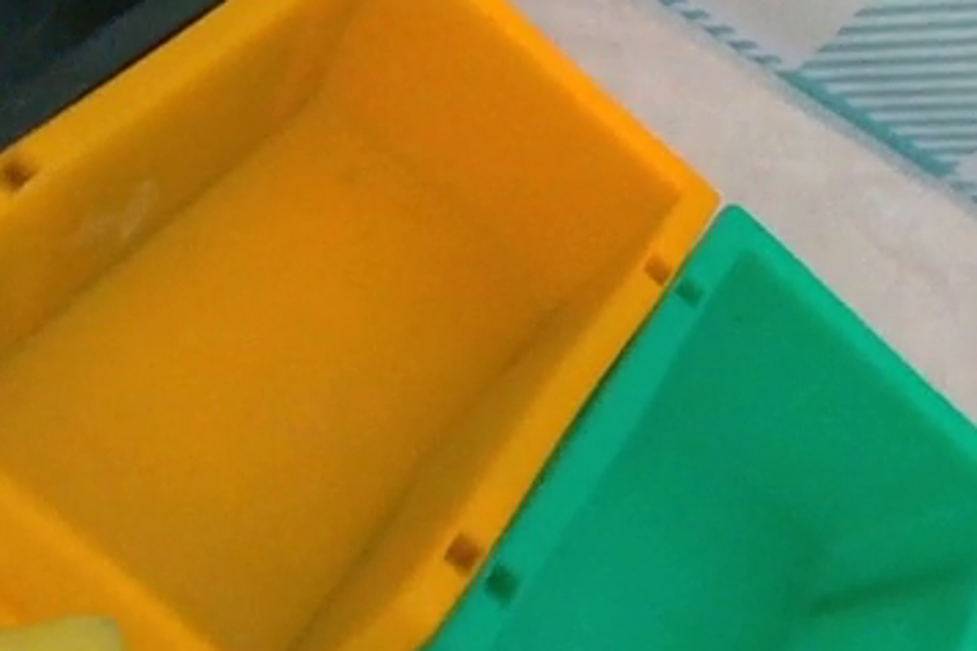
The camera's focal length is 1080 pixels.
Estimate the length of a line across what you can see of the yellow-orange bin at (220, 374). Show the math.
Physical size ≈ 11.9 cm
Edge pixels: (27, 138), (508, 516)
Size in pixels = √((508 − 27)² + (516 − 138)²) = 612 px
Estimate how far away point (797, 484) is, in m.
0.338
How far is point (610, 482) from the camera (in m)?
0.325
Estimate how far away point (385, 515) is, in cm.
28.8
